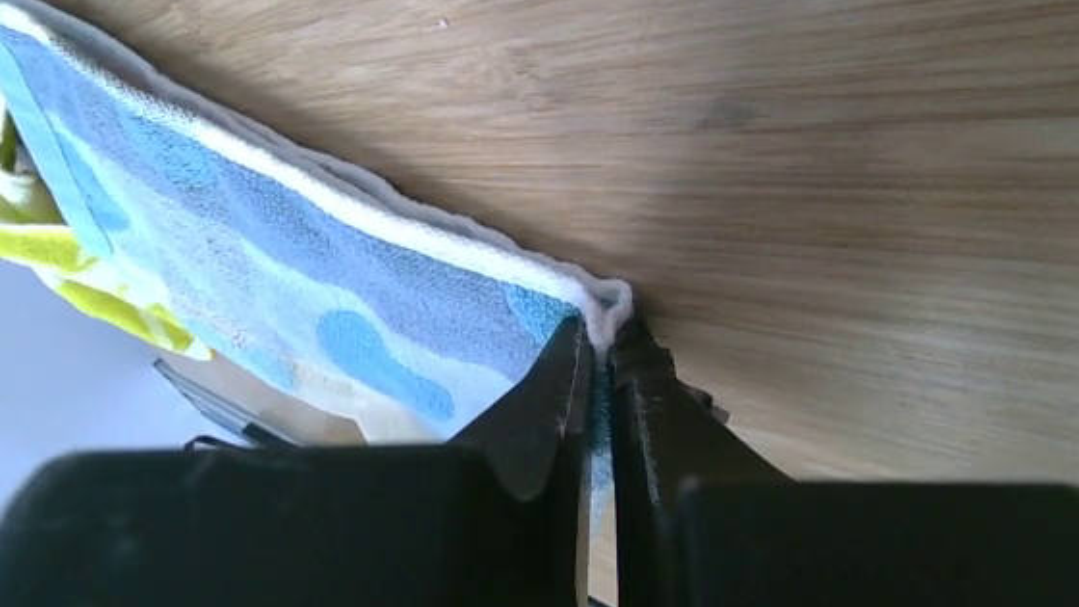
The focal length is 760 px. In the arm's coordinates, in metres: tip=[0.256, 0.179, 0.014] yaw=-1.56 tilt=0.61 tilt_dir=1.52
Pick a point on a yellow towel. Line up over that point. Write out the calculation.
Yellow towel: pixel (35, 239)
Going straight down, the gripper lands at: (615, 319)
Error right in the image: about -0.333 m
Error up in the image: about -0.158 m (as if seen from straight overhead; perspective puts the point's pixel above the landing spot)
Image right, in the arm's axes = (cos(yaw), sin(yaw)) = (cos(-1.56), sin(-1.56)) = (0.011, -1.000)
Image up, in the arm's axes = (-sin(yaw), cos(yaw)) = (1.000, 0.011)
Move = error right * image right + error up * image up = -0.333 * (0.011, -1.000) + (-0.158) * (1.000, 0.011) = (-0.162, 0.331) m
Goal = tip + move = (0.256, 0.179) + (-0.162, 0.331) = (0.094, 0.510) m
Distance to move = sqrt((-0.162)^2 + 0.331^2) = 0.369 m
Lined up before moving (within 0.02 m)? 0.369 >= 0.02, so no
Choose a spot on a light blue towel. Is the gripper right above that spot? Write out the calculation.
Light blue towel: pixel (392, 313)
Going straight down, the gripper lands at: (615, 319)
Error right in the image: about -0.062 m
Error up in the image: about -0.035 m
Image right, in the arm's axes = (cos(yaw), sin(yaw)) = (cos(-1.56), sin(-1.56)) = (0.011, -1.000)
Image up, in the arm's axes = (-sin(yaw), cos(yaw)) = (1.000, 0.011)
Move = error right * image right + error up * image up = -0.062 * (0.011, -1.000) + (-0.035) * (1.000, 0.011) = (-0.036, 0.062) m
Goal = tip + move = (0.256, 0.179) + (-0.036, 0.062) = (0.220, 0.241) m
Distance to move = sqrt((-0.036)^2 + 0.062^2) = 0.072 m
Lined up (within 0.02 m)? 0.072 >= 0.02, so no
